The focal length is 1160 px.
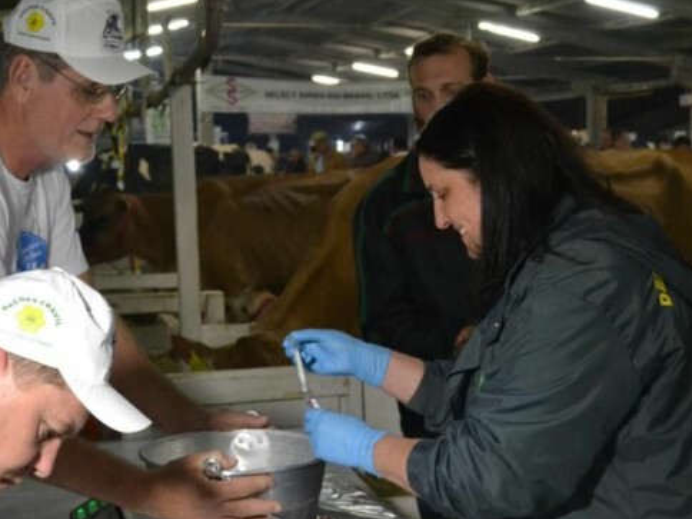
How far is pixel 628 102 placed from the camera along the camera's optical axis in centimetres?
2384

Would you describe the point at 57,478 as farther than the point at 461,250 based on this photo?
No

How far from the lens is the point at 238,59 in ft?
84.9

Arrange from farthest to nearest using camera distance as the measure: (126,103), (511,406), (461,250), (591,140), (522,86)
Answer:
(522,86), (591,140), (126,103), (461,250), (511,406)

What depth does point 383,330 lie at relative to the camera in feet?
10.3

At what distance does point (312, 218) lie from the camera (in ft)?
32.7

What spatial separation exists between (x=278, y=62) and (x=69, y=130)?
2461 centimetres

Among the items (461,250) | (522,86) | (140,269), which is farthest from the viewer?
(522,86)

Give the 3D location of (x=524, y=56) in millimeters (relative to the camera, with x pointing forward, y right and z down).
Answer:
(22135, 3350, -3829)

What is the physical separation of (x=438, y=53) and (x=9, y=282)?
6.98 ft

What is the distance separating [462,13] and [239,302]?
1120cm

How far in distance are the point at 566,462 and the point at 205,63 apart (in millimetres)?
4035

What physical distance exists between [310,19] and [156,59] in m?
3.23

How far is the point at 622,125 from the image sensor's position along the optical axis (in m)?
23.9

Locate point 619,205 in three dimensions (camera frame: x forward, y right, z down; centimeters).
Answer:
(191, 44, -9)

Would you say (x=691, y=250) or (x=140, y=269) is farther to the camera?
(x=140, y=269)

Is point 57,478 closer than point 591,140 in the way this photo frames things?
Yes

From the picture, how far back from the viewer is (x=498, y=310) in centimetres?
189

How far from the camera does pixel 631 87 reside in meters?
21.8

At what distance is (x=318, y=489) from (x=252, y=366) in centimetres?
336

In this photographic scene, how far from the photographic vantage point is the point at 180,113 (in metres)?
5.87

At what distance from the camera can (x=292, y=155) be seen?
1619cm

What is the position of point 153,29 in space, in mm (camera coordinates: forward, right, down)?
(18114, -3015, -3612)
